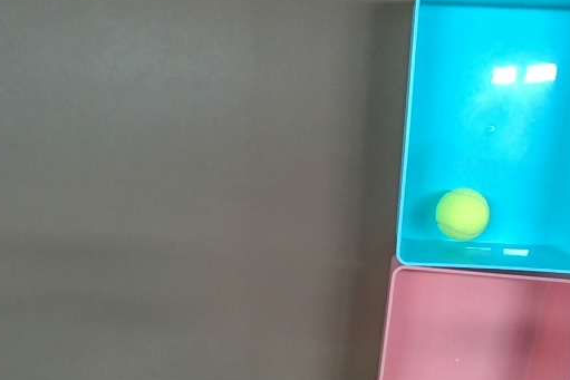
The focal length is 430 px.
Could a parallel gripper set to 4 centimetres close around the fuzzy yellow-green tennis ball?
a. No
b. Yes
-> a
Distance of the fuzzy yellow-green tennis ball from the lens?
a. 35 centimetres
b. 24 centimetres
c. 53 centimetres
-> c
